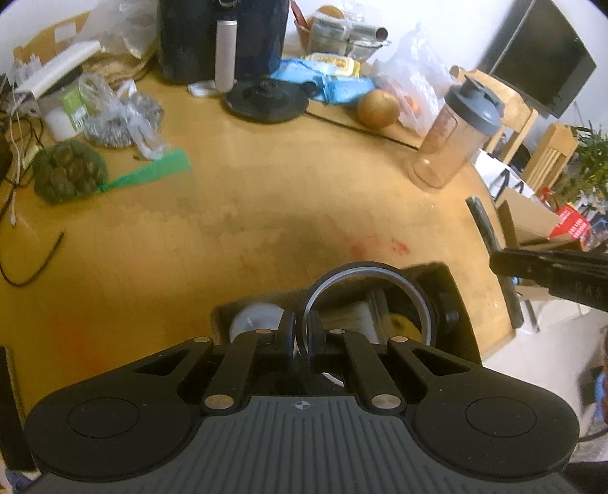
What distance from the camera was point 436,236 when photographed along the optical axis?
1.181 feet

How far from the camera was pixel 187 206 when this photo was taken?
30.1cm

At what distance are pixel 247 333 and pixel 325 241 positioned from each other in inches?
9.17

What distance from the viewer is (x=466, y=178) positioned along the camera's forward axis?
442mm

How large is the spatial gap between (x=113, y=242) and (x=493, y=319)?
19.14 inches

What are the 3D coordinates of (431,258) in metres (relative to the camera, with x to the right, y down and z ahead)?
(0.164, 0.006, 0.340)

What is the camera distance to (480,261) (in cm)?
36.5

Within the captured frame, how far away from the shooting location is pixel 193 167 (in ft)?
1.076

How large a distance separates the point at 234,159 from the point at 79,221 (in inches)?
8.32

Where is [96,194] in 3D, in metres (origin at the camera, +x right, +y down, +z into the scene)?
(-0.246, -0.070, 0.270)

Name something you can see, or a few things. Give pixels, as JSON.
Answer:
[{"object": "open cardboard box", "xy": [452, 288]}, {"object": "tape roll", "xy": [364, 274]}]

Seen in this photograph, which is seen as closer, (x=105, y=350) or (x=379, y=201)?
(x=105, y=350)

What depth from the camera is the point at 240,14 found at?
1.033 ft

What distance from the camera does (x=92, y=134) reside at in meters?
0.290

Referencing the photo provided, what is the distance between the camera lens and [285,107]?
396 millimetres

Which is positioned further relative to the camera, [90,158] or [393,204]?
[393,204]

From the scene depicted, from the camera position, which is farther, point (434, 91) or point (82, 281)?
point (434, 91)

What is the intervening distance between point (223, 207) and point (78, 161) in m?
0.202
